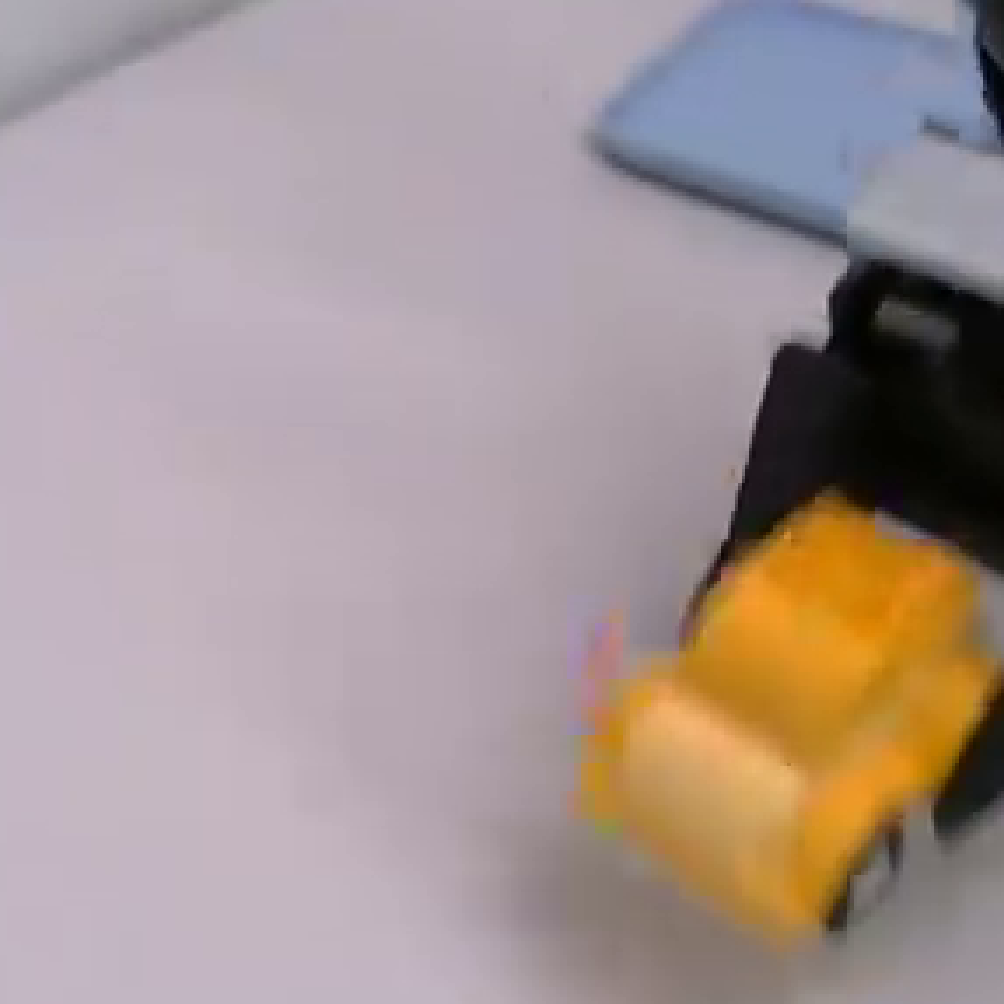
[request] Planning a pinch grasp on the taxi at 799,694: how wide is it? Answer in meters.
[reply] It's about 0.058 meters across.
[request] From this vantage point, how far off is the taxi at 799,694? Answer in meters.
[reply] Looks like 0.255 meters.
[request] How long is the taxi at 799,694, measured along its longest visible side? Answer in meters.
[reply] About 0.084 meters.
